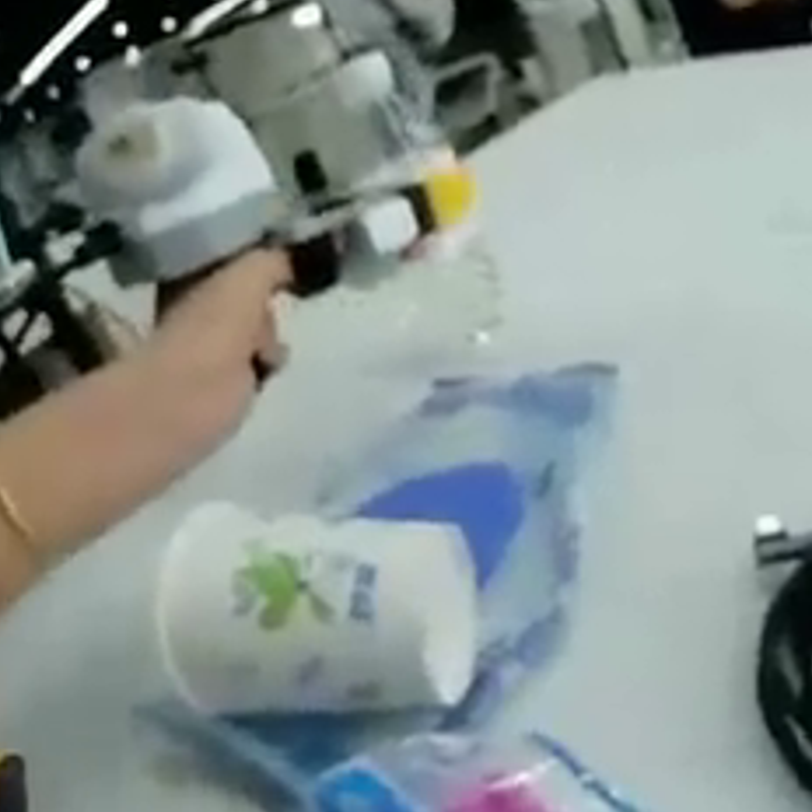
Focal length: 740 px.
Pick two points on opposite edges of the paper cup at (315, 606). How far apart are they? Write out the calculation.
Physical size ≈ 5.7 cm
Opposite edges: (315, 516), (315, 712)
Apparent size = 712 - 516 = 196 px
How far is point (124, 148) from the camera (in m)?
0.253
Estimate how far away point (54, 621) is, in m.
0.361
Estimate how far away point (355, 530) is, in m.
0.208
